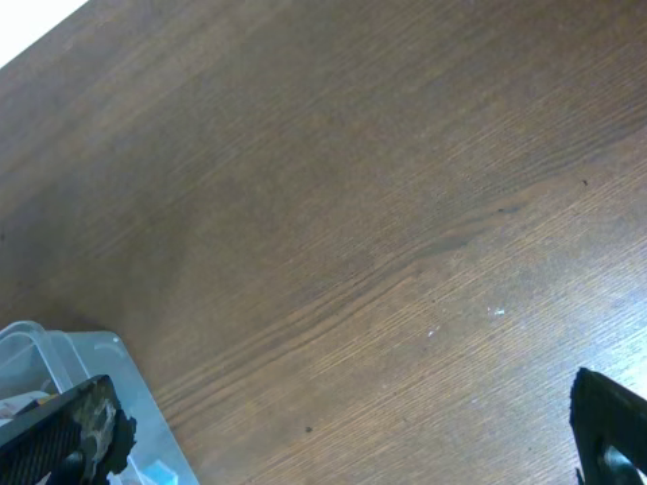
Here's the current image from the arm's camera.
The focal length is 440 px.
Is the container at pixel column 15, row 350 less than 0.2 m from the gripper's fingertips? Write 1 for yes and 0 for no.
0
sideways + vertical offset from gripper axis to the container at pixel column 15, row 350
left 0.236 m, then down 0.139 m
